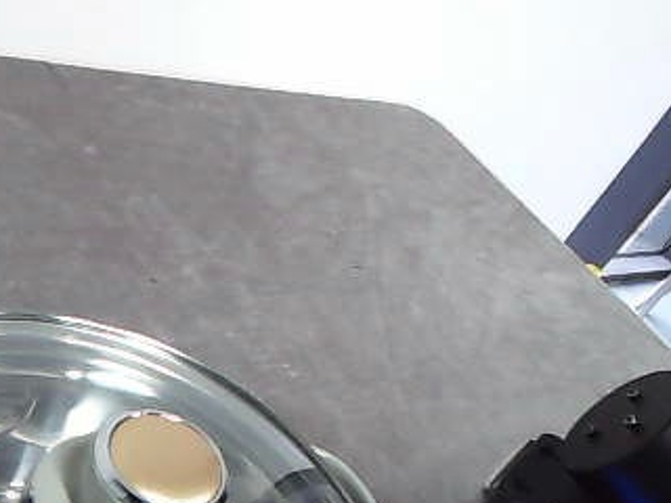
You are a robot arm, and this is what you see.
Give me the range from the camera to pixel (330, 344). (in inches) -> About 28.0 in
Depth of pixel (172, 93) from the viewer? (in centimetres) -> About 90.6 cm
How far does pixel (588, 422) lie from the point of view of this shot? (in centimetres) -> About 39.8 cm
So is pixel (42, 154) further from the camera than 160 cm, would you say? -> No
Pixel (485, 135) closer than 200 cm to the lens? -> Yes
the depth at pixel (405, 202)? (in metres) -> About 0.965 m
